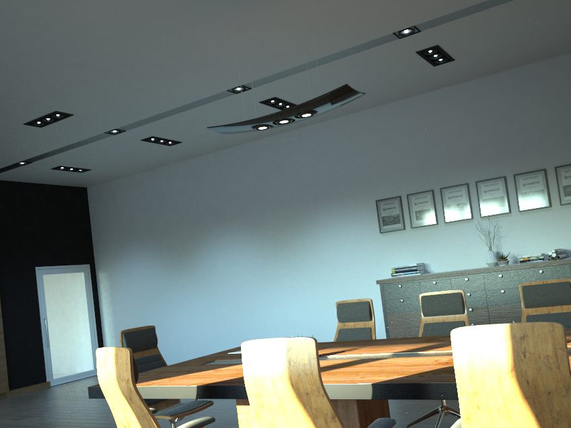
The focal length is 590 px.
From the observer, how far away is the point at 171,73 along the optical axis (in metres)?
6.42

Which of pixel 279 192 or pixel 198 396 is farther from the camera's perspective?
pixel 279 192

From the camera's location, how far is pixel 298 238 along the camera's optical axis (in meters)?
9.30

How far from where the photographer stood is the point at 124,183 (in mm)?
11396

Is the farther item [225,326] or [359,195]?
[225,326]

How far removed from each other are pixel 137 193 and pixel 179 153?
1.65m

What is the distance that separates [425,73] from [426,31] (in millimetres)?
1386

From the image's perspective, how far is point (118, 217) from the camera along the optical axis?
11455mm

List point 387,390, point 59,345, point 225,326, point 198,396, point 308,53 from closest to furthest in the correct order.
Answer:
point 387,390 → point 198,396 → point 308,53 → point 225,326 → point 59,345

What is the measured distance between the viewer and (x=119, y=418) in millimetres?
3353

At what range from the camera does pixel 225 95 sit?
740cm

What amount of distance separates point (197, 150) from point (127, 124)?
6.74 feet

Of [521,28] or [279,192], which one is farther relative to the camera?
[279,192]

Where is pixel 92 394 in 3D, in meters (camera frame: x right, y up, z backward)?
(-1.35, -1.26, -4.08)

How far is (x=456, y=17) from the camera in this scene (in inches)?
232

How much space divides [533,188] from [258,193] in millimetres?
4209

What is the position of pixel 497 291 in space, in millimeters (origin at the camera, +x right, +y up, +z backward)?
(2506, -924, -6984)

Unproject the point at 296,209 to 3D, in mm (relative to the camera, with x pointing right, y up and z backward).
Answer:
(179, 65, -9342)

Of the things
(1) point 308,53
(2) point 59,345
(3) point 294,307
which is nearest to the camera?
(1) point 308,53

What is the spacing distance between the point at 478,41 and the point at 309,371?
5258 mm

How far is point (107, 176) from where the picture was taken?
36.5 feet

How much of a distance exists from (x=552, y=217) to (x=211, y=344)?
19.0 ft

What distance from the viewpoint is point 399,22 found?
585 cm
